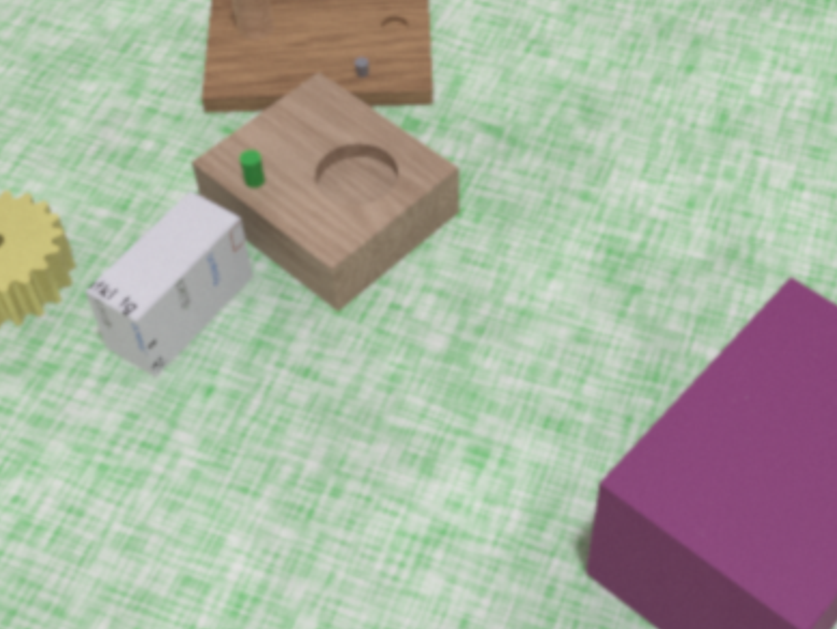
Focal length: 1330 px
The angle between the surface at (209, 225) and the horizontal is 1 deg.
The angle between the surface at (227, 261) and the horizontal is 90 deg.
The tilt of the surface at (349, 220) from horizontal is 0 deg.
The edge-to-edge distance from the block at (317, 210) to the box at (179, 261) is 0.01 metres.
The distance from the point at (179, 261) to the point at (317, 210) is 0.06 metres.
